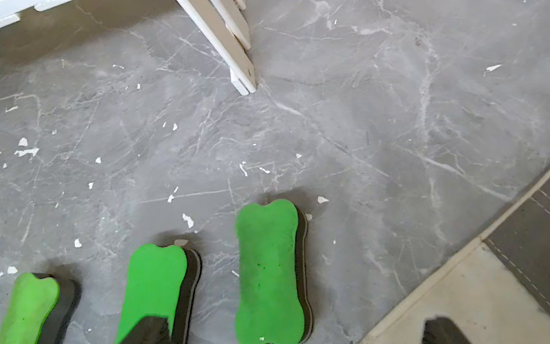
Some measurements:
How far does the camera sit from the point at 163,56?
344 millimeters

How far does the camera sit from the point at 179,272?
269 millimeters

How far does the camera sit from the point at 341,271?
260 millimeters

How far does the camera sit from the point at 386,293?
250 millimeters

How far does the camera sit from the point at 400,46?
284 millimeters

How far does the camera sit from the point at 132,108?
339 millimeters

